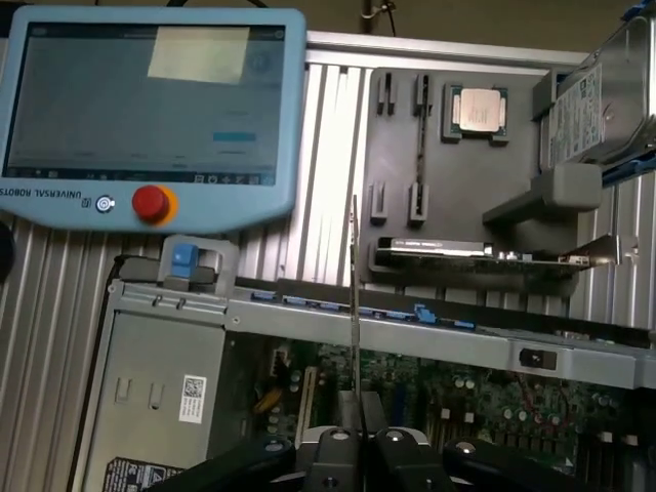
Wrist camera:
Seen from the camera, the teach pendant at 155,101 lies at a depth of 38.8 centimeters.
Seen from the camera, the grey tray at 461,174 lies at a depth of 39.4 centimeters.
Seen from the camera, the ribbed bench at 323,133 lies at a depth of 40.9 centimeters.
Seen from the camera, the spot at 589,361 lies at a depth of 21.4 centimeters.
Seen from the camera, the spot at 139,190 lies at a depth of 34.5 centimeters.
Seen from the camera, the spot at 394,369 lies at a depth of 36.7 centimeters.
